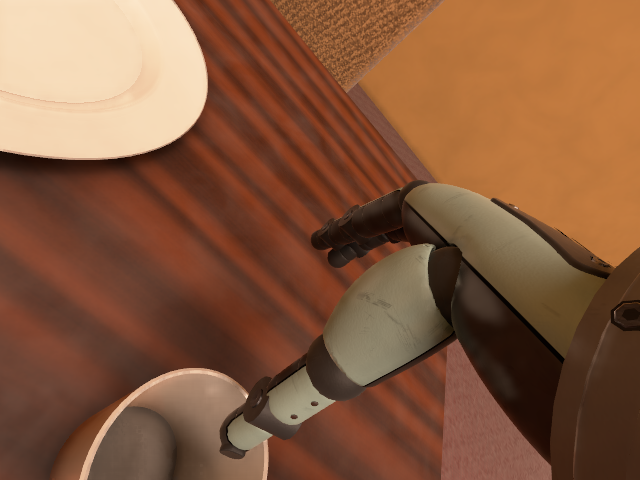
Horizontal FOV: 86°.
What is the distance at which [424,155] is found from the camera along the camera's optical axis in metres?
2.82

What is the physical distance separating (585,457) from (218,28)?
0.46 meters

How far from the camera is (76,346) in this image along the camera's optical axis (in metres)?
0.18

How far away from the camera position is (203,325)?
9.17 inches

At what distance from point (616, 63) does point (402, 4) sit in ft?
7.67

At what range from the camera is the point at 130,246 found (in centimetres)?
22.2

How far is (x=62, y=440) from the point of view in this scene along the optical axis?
0.16m

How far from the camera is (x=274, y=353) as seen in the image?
26.2cm

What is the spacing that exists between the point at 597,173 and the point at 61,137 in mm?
3190

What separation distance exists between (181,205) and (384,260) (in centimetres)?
21.5

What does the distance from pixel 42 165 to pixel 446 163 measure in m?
2.92

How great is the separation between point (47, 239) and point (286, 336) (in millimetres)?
170

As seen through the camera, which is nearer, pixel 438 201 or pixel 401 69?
pixel 438 201

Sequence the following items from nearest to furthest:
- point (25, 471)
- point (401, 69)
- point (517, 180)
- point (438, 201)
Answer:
point (438, 201) < point (25, 471) < point (401, 69) < point (517, 180)

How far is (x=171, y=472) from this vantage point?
17.9 cm

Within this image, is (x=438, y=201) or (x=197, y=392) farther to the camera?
(x=197, y=392)

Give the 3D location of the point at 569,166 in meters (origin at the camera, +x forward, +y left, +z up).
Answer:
(2.528, -1.839, 0.542)

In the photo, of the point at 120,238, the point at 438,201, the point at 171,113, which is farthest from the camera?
the point at 171,113

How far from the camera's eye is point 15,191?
0.19m

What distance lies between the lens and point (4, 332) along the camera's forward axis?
16.5 cm

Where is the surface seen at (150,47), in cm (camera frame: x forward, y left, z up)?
(29.1, 14.4, 16.3)

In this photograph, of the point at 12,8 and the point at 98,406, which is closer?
the point at 98,406

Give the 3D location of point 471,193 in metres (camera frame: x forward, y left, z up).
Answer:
(0.095, -0.042, 0.013)
